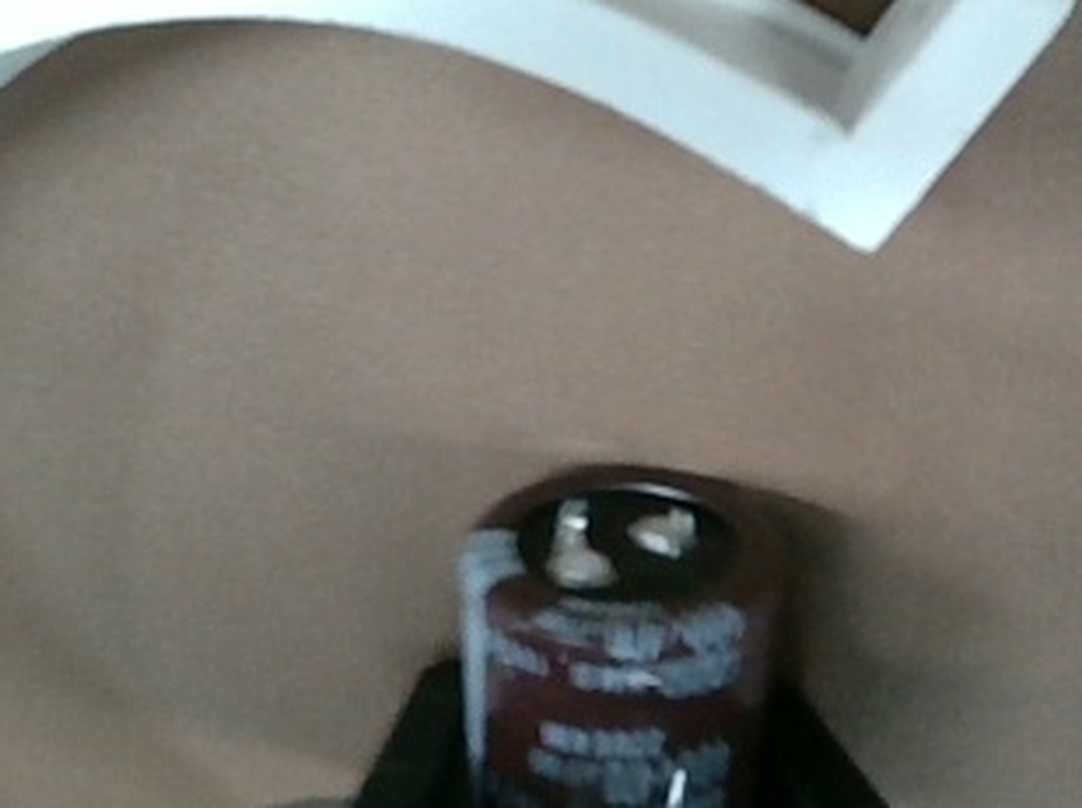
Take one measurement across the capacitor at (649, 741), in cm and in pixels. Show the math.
Actual size ~ 2.7 cm
Opposite edges: (470, 741), (758, 741)
Size in the image = 758 - 470 = 288 px
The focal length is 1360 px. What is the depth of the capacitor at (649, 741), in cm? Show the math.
Depth = focal length * actual size / size in the image = 1360 * 2.7 / 288 = 12.8 cm
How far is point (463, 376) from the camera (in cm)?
14.1
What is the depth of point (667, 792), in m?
0.124
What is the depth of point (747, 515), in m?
0.136
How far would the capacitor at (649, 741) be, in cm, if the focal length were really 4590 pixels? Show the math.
Depth = focal length * actual size / size in the image = 4590 * 2.7 / 288 = 43.0 cm
